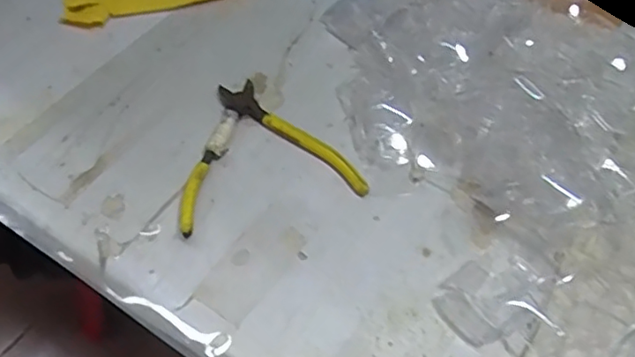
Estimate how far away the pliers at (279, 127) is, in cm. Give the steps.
Edge pixels: (178, 227), (367, 183)
Physical span parallel to the image plane ≈ 14.7 cm
Span in pixels = √((367 − 178)² + (227 − 183)²) = 194 px
Focal length ≈ 580 px
Distance = focal length × physical span ÷ span in pixels = 580 × 14.7 ÷ 194 = 43.9 cm
